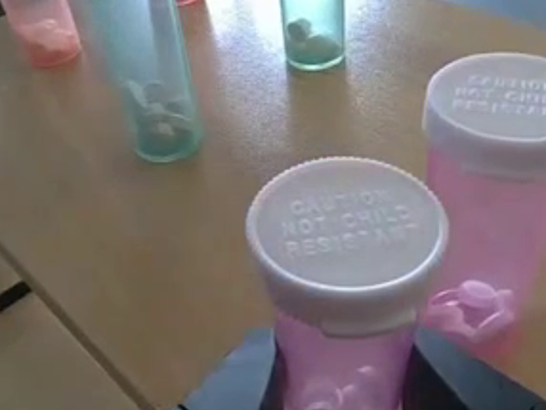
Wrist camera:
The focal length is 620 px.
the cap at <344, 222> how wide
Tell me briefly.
Close to 0.025 meters.

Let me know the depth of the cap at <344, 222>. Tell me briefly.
0.082 meters from the camera.

